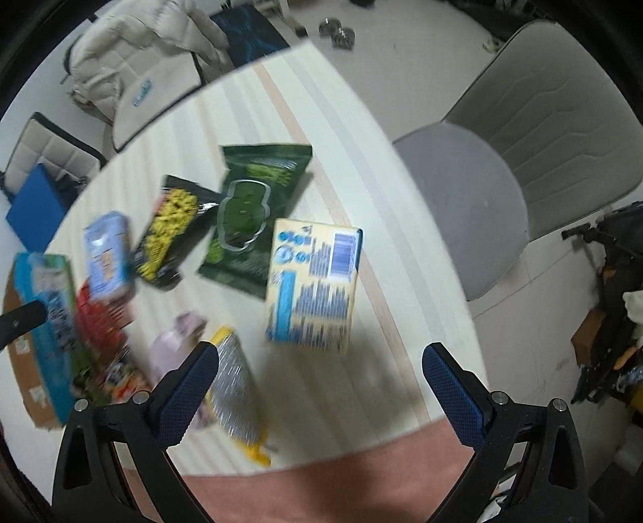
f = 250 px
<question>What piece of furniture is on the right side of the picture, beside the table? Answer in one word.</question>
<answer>Chair</answer>
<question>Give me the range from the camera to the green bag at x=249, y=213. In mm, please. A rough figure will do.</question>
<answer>199mm</answer>
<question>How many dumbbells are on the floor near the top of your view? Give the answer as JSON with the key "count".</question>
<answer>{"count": 2}</answer>
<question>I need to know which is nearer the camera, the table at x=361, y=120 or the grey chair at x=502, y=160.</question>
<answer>The table</answer>
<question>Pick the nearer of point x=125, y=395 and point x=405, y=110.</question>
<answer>Point x=125, y=395</answer>
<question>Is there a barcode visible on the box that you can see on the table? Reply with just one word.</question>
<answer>Yes</answer>
